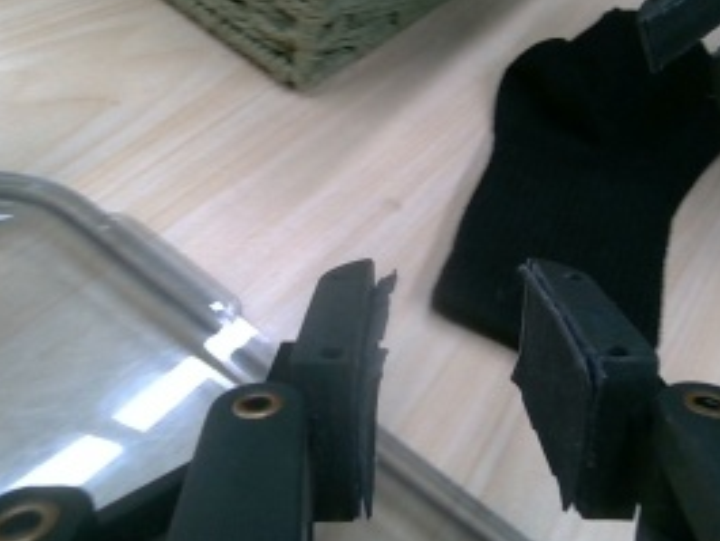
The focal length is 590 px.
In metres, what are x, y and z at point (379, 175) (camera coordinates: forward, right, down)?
(0.194, 0.007, -0.031)

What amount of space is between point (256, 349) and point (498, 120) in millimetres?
133

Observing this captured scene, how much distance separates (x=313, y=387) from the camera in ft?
0.245

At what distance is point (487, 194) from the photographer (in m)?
0.199

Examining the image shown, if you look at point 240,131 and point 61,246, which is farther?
point 240,131

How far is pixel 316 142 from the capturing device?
195 mm

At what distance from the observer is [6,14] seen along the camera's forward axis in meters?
0.191

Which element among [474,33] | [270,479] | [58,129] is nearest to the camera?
[270,479]

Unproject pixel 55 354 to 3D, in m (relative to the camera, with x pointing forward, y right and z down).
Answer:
(0.136, -0.068, 0.019)

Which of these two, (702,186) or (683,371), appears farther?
(702,186)

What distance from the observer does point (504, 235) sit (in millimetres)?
190

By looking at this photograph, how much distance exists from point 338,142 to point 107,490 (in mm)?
124

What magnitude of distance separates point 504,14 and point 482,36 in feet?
0.089

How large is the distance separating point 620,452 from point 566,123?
0.192m

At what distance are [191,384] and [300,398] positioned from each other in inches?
2.98

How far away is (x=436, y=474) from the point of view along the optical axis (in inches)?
5.54

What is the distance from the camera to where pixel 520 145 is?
0.713 feet

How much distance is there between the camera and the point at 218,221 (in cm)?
16.8

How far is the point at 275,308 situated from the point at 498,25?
18.5cm

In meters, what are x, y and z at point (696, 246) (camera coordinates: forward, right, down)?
(0.218, 0.129, -0.009)

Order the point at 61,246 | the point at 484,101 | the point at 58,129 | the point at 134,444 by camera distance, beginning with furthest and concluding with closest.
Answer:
1. the point at 484,101
2. the point at 58,129
3. the point at 61,246
4. the point at 134,444

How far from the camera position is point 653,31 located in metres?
0.192

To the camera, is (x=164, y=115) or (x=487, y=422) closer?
(x=487, y=422)
